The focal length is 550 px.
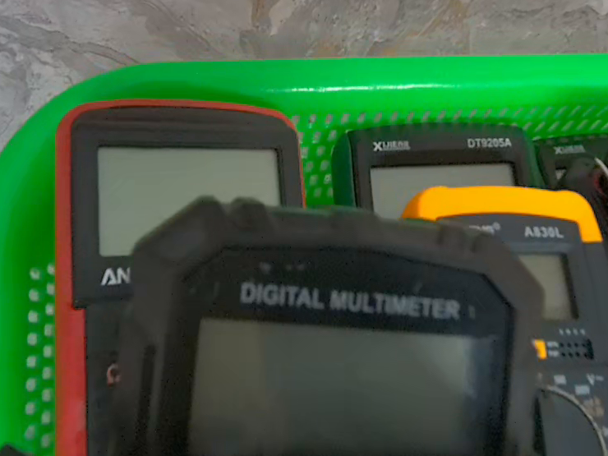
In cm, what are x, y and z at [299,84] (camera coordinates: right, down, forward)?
(-0.2, -5.3, 21.4)

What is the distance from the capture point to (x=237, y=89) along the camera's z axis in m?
0.210

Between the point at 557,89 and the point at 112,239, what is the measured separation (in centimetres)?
18.6

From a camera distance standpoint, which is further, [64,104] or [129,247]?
[64,104]

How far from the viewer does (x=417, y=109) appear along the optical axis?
22.9cm

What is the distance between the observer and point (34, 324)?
0.627ft

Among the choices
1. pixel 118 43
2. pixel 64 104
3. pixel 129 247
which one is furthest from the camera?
pixel 118 43

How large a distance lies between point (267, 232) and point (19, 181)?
15.1 centimetres

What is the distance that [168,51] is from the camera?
31.4 centimetres

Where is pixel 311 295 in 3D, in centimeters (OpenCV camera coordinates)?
(0.1, 0.8, 7.4)

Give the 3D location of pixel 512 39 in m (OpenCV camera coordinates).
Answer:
(0.133, -0.114, 0.346)

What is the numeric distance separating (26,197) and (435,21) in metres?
0.260

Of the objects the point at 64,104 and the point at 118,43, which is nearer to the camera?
the point at 64,104

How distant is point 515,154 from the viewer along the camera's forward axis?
9.05 inches

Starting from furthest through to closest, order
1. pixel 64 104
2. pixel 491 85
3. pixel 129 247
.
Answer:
pixel 491 85
pixel 64 104
pixel 129 247

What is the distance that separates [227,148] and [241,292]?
12.7 centimetres

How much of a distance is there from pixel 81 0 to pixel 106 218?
196 mm

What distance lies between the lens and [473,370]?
0.250 feet

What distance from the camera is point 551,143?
0.810 feet

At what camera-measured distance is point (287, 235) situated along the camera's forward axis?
0.075 m

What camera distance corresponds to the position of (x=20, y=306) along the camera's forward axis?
188 millimetres

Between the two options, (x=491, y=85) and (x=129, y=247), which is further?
(x=491, y=85)

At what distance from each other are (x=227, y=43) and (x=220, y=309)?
273mm
